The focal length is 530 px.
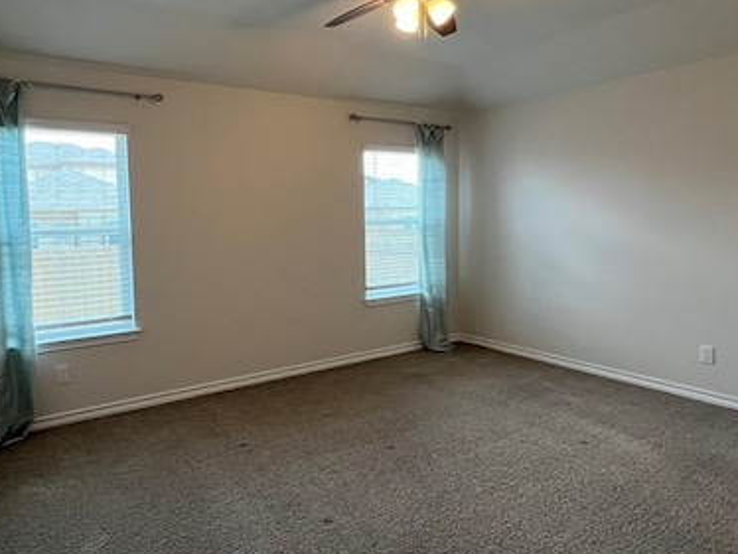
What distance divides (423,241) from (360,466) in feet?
8.87

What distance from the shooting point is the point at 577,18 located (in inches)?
143

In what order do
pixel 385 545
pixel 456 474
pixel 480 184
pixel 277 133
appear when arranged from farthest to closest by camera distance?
pixel 480 184
pixel 277 133
pixel 456 474
pixel 385 545

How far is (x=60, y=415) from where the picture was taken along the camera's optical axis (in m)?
3.43

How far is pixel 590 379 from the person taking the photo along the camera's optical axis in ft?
15.2

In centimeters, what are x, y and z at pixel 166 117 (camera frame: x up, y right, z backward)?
(117, -148, -370)

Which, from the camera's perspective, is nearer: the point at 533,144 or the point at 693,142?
the point at 693,142

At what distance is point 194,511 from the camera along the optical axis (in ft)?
8.22

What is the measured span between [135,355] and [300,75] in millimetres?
2479

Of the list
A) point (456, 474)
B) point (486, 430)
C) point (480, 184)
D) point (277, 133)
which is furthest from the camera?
point (480, 184)

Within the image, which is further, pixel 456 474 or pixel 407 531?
pixel 456 474

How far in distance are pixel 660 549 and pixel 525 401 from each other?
1743mm

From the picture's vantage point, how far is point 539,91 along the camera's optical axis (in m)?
4.79

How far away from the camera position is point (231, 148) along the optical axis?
4033mm

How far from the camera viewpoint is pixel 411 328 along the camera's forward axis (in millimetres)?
5392

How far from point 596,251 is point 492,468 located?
2397mm

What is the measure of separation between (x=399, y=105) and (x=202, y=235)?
2.32m

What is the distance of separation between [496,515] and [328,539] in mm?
785

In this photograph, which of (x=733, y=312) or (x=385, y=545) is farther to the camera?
(x=733, y=312)

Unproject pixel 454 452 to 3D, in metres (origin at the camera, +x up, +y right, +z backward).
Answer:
(-1.01, 0.48, -3.21)

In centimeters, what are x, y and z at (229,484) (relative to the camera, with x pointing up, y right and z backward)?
(-107, -73, -277)

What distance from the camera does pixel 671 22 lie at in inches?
141

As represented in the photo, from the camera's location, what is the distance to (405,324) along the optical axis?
534 centimetres
